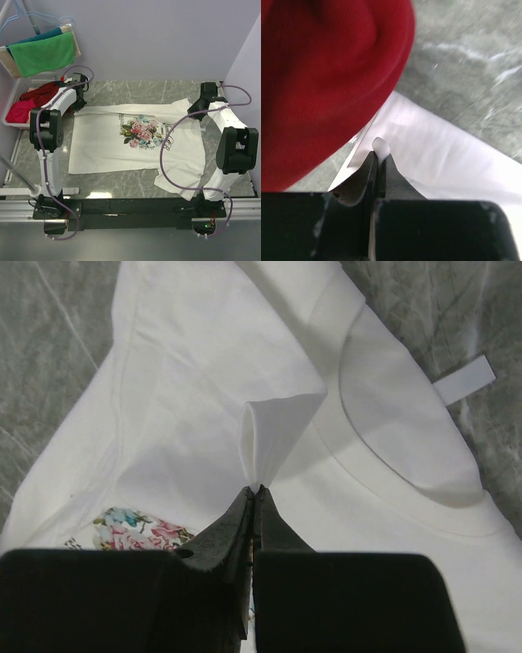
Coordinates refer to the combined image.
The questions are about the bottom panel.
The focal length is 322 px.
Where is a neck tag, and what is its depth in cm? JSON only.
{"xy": [466, 379], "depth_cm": 17.2}
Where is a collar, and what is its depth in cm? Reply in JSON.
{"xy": [407, 436], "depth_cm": 19.3}
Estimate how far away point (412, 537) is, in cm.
21.6
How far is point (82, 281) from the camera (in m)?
0.238
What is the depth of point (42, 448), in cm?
33.9
